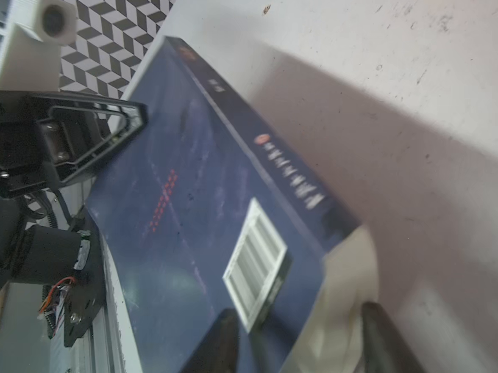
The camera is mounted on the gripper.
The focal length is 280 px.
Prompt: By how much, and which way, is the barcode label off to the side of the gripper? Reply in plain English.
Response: The left/right gap between the gripper fingers and the barcode label measures 0.7 centimetres left.

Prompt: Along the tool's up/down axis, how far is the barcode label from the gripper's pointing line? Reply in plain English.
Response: The up/down offset of the barcode label from the tool axis, in the end effector's frame, is 1.1 centimetres up.

